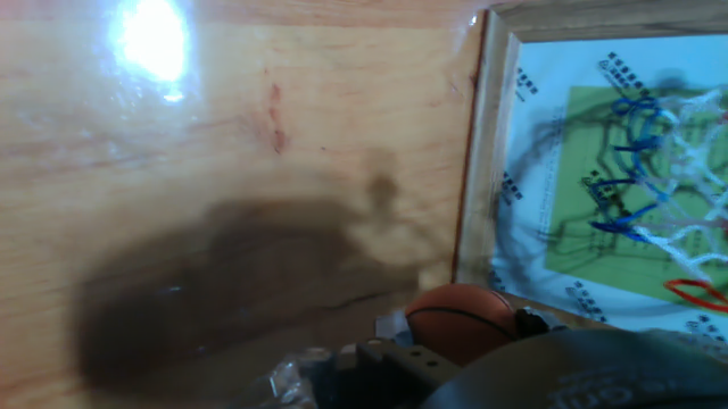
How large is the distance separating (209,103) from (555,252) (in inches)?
11.00

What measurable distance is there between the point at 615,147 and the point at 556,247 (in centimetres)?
8.5

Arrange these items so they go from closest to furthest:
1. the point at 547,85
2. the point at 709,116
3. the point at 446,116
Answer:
1. the point at 709,116
2. the point at 547,85
3. the point at 446,116

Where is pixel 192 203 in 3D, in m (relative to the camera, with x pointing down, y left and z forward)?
(-0.003, 0.129, 0.373)

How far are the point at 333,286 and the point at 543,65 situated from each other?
239 mm

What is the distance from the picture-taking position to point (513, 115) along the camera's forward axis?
413 millimetres

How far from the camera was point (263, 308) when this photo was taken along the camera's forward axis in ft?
1.322

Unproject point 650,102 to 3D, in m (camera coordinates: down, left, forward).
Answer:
(-0.070, -0.185, 0.344)

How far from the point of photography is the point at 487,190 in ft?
1.396

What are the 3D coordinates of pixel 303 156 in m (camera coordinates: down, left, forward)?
(-0.040, 0.052, 0.395)

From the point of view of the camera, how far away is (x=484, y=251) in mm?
433

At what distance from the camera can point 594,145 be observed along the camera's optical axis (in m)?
0.372

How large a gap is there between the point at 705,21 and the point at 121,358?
0.450 m

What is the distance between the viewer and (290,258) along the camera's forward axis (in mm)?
404

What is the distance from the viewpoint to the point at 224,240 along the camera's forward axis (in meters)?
0.385

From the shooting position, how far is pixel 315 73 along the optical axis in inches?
15.26

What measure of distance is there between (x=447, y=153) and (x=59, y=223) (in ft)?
0.960

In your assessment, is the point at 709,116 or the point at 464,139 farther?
the point at 464,139

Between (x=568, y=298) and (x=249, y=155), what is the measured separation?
262 mm

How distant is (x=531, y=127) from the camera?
405 mm

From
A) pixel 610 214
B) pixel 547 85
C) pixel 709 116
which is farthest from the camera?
pixel 547 85

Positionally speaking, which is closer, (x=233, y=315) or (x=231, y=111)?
(x=231, y=111)

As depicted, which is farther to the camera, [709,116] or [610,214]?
[610,214]
